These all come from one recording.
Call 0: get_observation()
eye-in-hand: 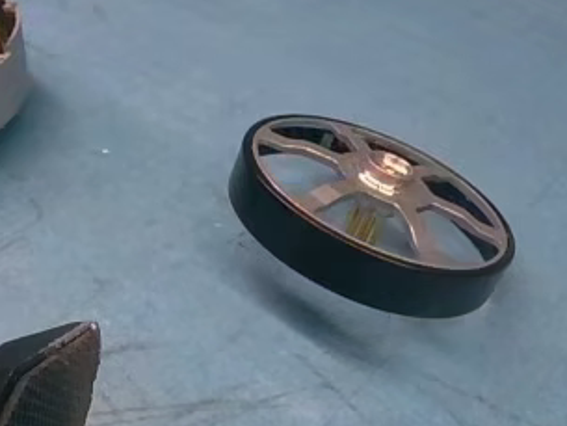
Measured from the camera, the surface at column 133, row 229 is 9.2 inches away.
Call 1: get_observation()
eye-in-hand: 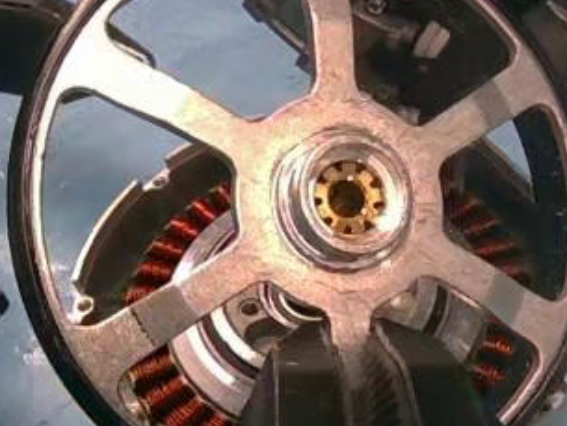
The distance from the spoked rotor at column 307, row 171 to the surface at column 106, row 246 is 2.7 inches.
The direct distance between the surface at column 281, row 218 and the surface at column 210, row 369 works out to 1.8 inches.
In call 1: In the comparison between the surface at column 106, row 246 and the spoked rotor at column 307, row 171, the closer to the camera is the spoked rotor at column 307, row 171.
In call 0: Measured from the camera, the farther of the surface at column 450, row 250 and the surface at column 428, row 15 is the surface at column 428, row 15.
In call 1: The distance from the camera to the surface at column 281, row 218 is 3.8 inches.
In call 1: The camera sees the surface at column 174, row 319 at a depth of 3.7 inches.
